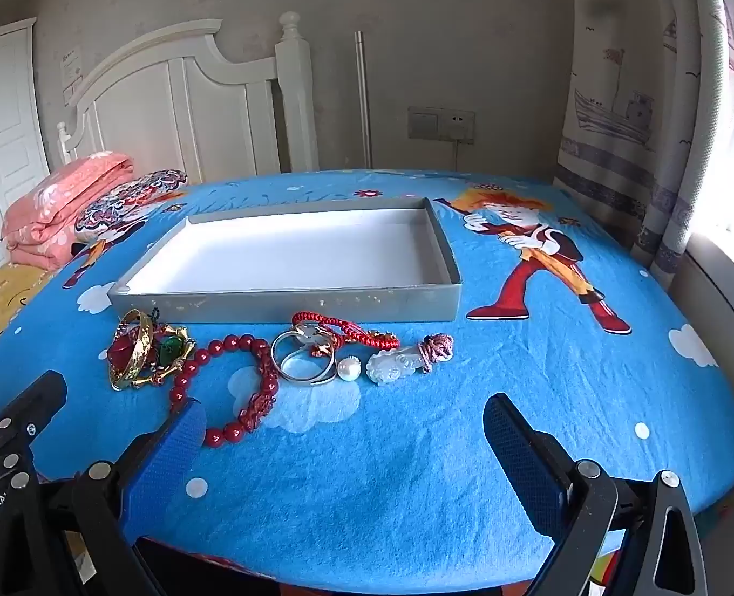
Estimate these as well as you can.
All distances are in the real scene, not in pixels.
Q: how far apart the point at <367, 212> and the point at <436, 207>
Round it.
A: 0.11m
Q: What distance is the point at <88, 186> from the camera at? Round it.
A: 0.86m
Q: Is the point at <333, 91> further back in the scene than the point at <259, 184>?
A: yep
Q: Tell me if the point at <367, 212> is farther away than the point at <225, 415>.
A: yep
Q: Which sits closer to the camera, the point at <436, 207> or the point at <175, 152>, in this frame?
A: the point at <436, 207>
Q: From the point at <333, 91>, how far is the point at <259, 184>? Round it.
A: 0.46m
